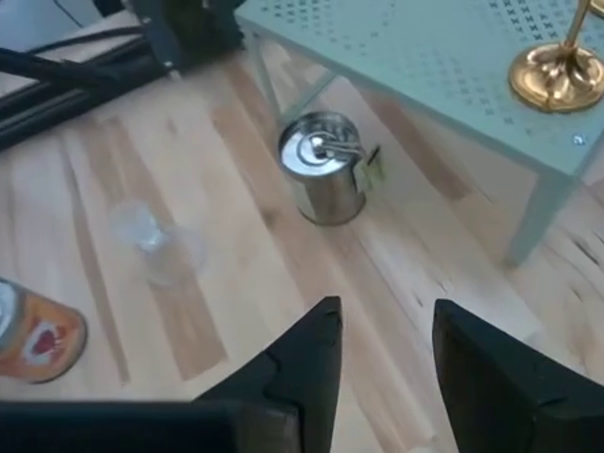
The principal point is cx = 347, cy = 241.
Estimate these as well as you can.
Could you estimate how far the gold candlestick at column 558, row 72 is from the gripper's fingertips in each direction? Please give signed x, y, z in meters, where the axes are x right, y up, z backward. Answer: (0.135, 0.136, -0.188)
